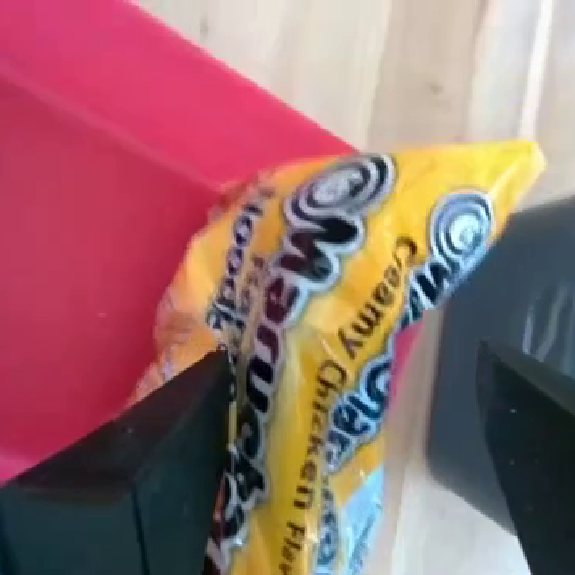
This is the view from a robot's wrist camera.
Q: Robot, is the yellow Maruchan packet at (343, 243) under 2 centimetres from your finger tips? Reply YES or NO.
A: NO
